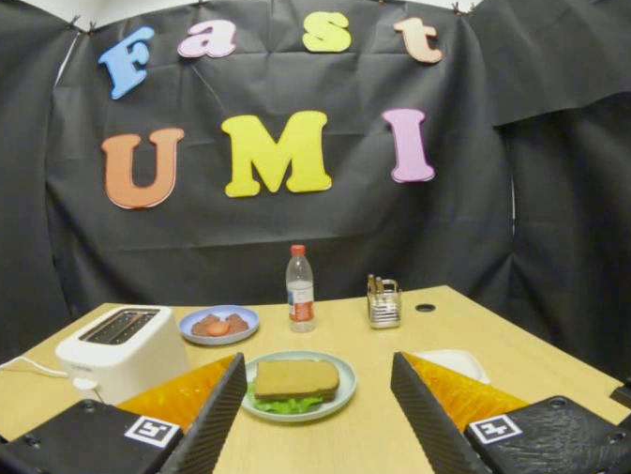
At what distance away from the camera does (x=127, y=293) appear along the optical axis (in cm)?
91.8

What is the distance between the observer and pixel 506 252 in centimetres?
103.7

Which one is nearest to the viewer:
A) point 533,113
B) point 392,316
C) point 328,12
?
point 392,316

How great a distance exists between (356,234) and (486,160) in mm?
616

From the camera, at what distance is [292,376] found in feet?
1.38

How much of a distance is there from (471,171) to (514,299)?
624mm

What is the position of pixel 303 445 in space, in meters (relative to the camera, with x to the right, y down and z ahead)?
(-0.020, 0.312, 0.300)

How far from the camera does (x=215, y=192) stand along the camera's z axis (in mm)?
964

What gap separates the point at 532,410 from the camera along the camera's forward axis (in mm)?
61

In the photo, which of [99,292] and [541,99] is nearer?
[541,99]

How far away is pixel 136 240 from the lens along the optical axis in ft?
3.01

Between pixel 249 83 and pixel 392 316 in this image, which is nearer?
pixel 392 316

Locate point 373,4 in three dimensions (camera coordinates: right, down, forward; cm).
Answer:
(24.4, -117.7, 91.6)

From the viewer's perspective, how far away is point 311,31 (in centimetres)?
91.1

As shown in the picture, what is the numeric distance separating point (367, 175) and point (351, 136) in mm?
170

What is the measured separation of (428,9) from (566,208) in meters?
1.17

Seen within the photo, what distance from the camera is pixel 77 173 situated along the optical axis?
0.84m

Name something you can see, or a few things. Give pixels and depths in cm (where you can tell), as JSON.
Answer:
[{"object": "white cord", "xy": [52, 373]}, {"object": "blue plate", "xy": [219, 325], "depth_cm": 67.5}, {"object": "clear bottle", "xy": [300, 289]}, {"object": "pale green plate", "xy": [345, 396], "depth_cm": 38.9}, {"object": "small wire holder", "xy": [383, 302]}, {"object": "wooden table", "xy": [328, 473]}]
